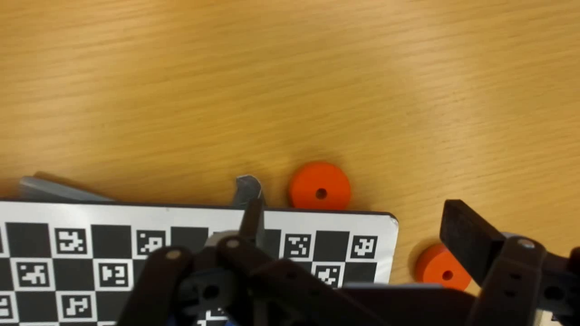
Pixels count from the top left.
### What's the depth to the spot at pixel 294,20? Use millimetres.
185 mm.

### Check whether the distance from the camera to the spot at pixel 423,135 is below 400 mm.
Yes.

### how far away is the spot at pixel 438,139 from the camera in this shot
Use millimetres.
210 mm.

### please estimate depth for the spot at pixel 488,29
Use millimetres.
199 mm.

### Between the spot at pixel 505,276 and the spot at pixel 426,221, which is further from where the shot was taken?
The spot at pixel 426,221.

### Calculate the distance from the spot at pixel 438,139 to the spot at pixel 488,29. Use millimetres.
71 mm.

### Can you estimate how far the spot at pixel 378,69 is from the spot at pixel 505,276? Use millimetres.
137 mm.

